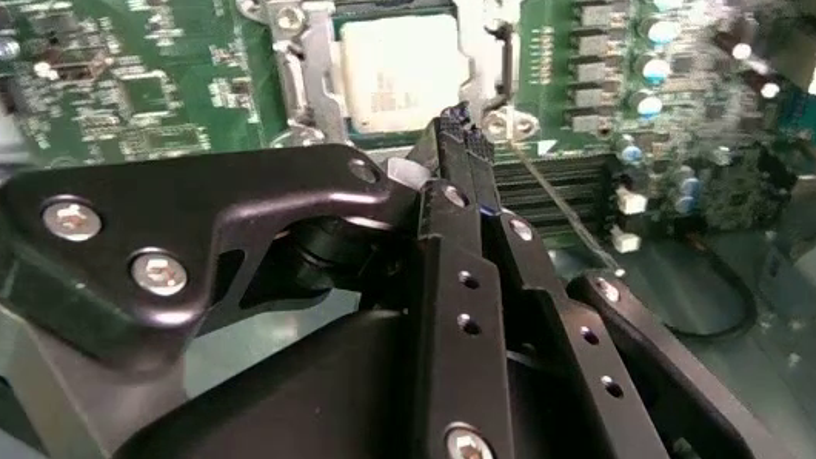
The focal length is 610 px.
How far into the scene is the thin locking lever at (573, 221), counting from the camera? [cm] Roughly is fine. 25 cm.
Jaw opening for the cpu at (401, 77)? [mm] 44 mm.
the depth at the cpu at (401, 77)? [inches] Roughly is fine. 8 in.
